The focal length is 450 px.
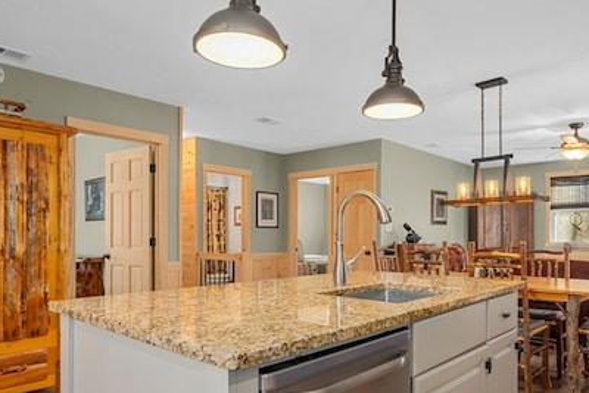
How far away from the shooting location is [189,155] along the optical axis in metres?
6.27

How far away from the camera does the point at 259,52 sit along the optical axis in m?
1.91

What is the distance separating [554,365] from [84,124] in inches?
183

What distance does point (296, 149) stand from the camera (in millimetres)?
6844

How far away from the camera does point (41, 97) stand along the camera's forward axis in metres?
3.82

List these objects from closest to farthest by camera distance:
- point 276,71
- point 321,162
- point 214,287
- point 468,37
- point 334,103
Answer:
point 214,287, point 468,37, point 276,71, point 334,103, point 321,162

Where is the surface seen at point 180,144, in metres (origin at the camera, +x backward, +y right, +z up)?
(-4.73, -1.14, 0.50)

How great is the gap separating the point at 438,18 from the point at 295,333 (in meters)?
2.37

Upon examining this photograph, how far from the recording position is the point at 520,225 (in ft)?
25.3

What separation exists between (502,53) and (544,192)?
5282mm

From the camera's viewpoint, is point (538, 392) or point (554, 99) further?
point (554, 99)

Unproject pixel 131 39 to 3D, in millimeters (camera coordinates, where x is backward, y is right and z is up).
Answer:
(-3184, -1065, 1025)

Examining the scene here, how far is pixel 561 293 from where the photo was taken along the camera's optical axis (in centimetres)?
293

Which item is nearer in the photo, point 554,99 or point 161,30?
point 161,30

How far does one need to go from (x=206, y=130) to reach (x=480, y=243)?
515cm

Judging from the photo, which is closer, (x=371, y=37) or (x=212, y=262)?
(x=371, y=37)

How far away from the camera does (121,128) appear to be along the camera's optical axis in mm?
4293

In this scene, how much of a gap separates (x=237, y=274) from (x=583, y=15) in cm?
474

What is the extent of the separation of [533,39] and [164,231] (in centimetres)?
348

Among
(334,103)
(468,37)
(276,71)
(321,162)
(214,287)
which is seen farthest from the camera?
(321,162)

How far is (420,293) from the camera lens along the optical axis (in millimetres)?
2086

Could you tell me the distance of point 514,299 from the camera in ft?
6.95

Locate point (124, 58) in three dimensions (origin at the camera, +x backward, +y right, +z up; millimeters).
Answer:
(-3510, -1232, 994)
